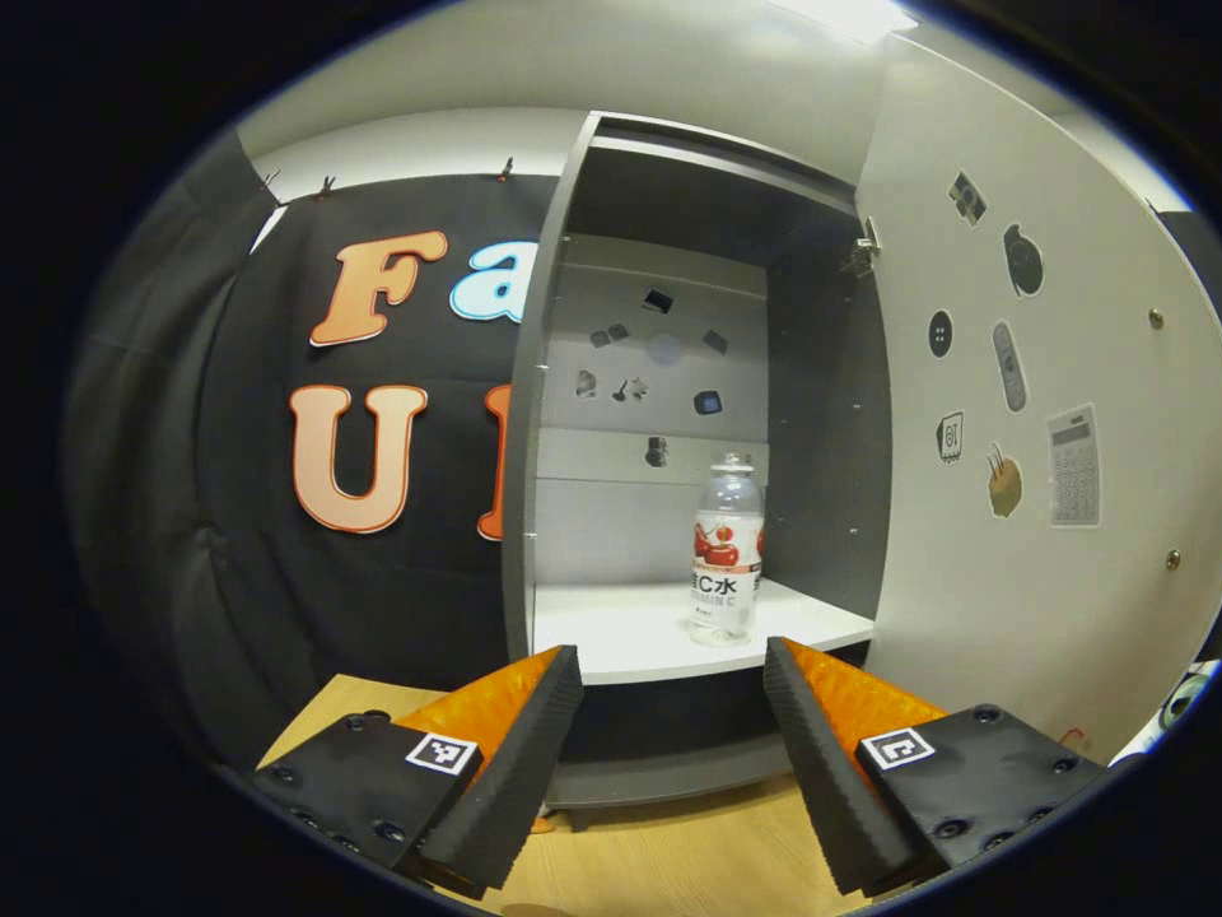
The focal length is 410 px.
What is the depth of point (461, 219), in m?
0.637
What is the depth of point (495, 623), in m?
0.645
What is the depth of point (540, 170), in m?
0.685
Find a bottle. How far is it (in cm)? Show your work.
Pixel: (728, 524)
Opposite edges: (693, 547), (760, 550)
Size in the image = √((760 - 693)² + (550 - 547)²) = 67 px
Actual size ≈ 6.0 cm
Depth = focal length · actual size / size in the image = 410 · 6.0 / 67 = 36.7 cm
